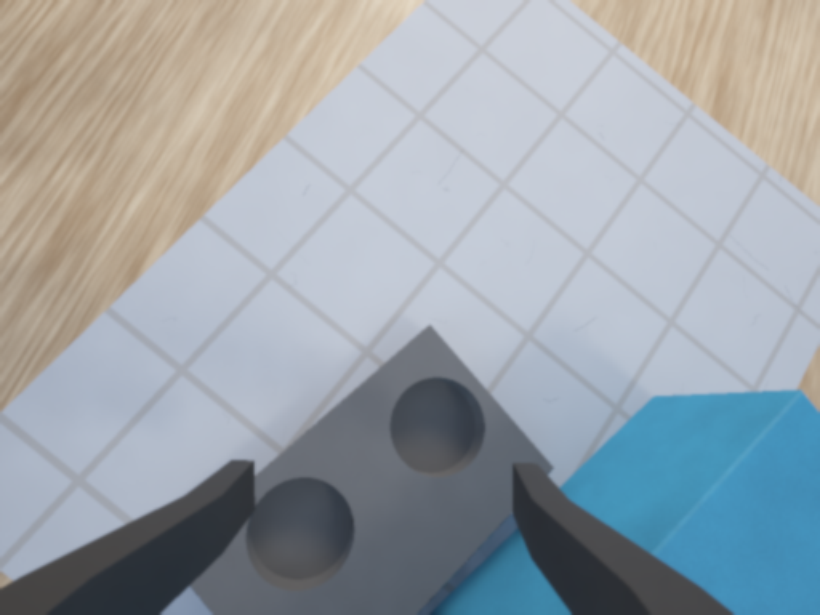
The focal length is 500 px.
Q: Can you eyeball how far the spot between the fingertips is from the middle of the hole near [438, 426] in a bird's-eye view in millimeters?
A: 31
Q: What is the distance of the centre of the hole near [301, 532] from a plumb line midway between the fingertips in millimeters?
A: 31
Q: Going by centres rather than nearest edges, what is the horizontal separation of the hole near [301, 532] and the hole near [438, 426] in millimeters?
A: 62
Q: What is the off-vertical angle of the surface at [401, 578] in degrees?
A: 90
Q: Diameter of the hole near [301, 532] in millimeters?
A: 38
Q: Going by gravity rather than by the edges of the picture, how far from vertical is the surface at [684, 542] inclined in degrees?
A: 90
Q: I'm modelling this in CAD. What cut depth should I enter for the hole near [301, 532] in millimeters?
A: 12
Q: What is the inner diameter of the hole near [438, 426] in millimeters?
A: 38
